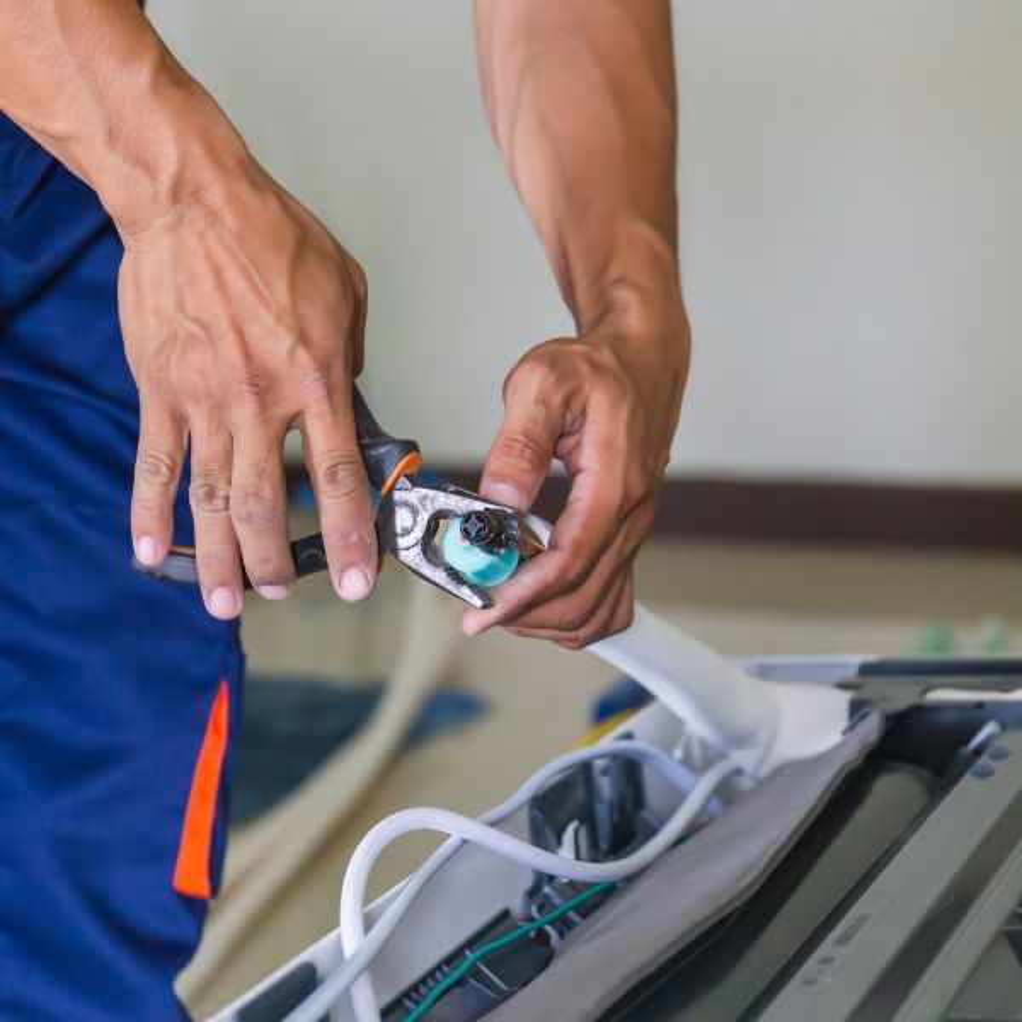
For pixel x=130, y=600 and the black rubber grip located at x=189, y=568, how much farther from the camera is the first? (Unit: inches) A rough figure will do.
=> Depth difference is 7 inches.
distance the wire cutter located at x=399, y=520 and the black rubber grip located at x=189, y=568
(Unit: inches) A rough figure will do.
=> Somewhere around 4 inches.
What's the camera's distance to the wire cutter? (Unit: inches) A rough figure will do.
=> The camera is 37 inches from the wire cutter.
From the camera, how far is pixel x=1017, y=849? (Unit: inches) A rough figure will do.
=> 36 inches, roughly.
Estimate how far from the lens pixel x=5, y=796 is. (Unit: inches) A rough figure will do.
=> Close to 43 inches.
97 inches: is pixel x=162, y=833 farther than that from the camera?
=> No
